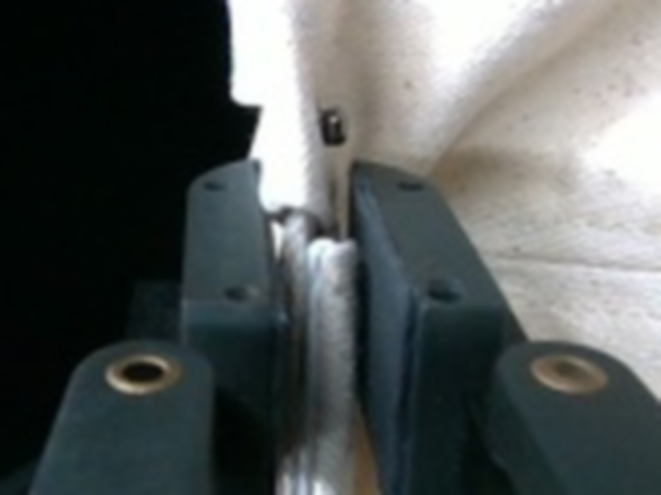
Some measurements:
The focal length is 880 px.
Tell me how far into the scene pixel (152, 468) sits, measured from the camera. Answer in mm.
62

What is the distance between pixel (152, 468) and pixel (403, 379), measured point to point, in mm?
28

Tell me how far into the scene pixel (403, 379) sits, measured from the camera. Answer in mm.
82

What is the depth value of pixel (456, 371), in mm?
81

